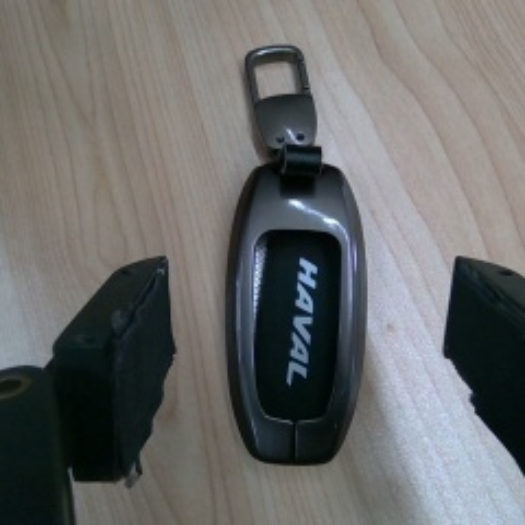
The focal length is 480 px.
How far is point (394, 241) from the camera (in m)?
0.16
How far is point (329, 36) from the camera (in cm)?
17.4
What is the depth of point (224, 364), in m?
0.15
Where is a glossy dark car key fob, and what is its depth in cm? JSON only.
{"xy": [296, 259], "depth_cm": 14.4}
